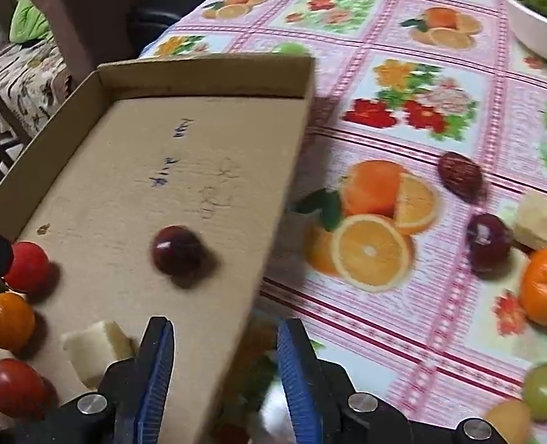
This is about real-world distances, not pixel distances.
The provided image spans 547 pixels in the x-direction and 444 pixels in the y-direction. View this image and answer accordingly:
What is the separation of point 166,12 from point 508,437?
1.397 m

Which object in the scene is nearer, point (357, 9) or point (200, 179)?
point (200, 179)

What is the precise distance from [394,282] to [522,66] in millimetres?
243

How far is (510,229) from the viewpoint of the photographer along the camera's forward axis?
0.574 feet

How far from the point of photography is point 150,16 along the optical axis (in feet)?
3.926

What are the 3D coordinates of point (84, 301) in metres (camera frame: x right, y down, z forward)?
(-0.110, 0.047, 0.210)

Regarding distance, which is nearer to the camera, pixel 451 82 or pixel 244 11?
pixel 451 82

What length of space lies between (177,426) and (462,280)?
157 mm

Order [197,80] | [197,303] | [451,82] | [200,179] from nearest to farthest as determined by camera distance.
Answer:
[197,303], [200,179], [451,82], [197,80]

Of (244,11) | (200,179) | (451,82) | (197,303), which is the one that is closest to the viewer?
(197,303)

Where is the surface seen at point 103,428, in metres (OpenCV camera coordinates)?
(-0.034, 0.043, 0.069)

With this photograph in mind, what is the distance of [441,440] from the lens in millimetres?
72

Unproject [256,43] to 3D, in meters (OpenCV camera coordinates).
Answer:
(-0.013, -0.175, 0.361)

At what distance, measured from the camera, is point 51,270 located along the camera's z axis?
228mm

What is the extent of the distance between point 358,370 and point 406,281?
5.2 centimetres

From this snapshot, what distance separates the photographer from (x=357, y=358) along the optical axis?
173 mm

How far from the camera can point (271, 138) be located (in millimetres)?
270

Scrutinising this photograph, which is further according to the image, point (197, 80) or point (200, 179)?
point (197, 80)

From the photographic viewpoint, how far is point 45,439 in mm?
59

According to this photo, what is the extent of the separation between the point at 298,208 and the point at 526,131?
0.178 m

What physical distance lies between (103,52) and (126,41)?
10.7 cm

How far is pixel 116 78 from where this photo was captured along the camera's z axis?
1.065 feet

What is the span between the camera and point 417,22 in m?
0.342
